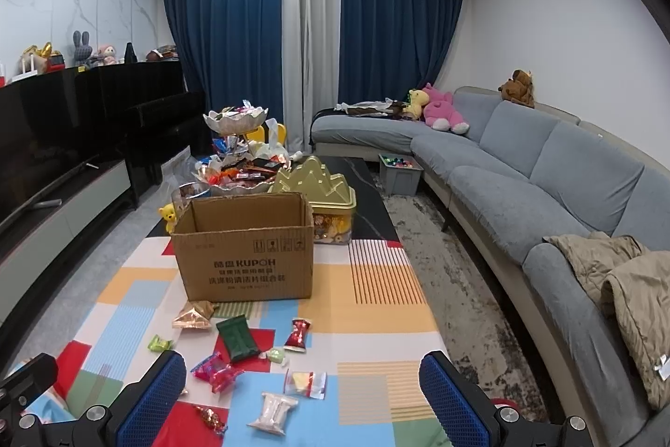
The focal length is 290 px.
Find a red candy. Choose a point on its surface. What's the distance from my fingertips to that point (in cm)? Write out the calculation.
Where the fingertips would meet: at (305, 346), depth ≈ 12.9 cm
Red candy: at (297, 334), depth ≈ 44.4 cm
Forward = object depth − fingertip depth = 44.4 − 12.9 = 31.5 cm
Right of the fingertips ≈ -0.9 cm
Down from the fingertips ≈ 7.0 cm
Straight-line distance = √(forward² + right² + down²) = √(31.5² + (-0.9)² + 7.0²) = 32.3 cm
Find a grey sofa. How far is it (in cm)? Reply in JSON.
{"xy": [531, 198], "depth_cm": 95.7}
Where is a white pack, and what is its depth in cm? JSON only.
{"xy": [274, 413], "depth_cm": 32.9}
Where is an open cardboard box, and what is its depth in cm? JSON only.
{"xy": [247, 249], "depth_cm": 45.1}
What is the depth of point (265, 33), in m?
2.015
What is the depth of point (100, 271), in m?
1.253
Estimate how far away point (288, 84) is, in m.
2.346
